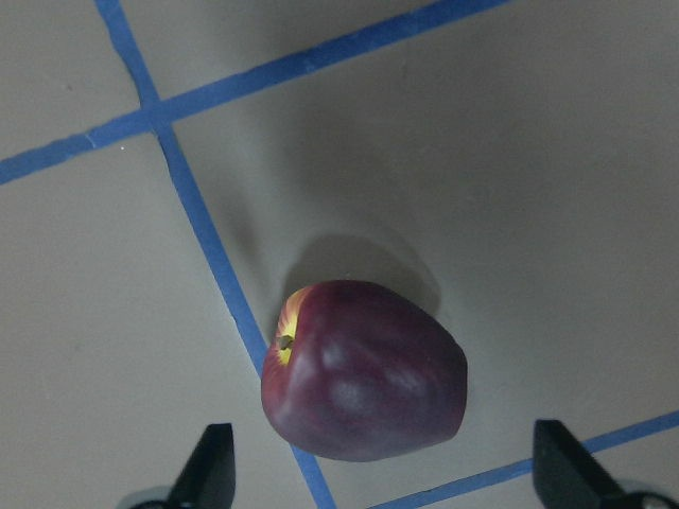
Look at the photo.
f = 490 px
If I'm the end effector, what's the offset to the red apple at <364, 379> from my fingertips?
0 cm to the left / 1 cm up / 2 cm forward.
